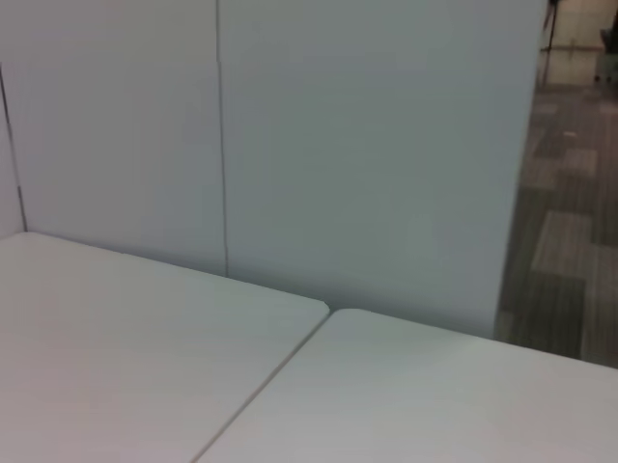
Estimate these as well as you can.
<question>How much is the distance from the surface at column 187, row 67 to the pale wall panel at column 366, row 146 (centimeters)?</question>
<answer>27.0 centimeters</answer>
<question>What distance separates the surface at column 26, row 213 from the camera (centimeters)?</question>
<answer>Approximately 102.0 centimeters.</answer>
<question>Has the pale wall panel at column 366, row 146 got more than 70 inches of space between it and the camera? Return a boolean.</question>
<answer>False</answer>
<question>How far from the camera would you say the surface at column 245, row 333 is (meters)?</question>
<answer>The camera is 0.729 meters from the surface at column 245, row 333.</answer>
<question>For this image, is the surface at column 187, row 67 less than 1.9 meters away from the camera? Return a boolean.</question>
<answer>True</answer>
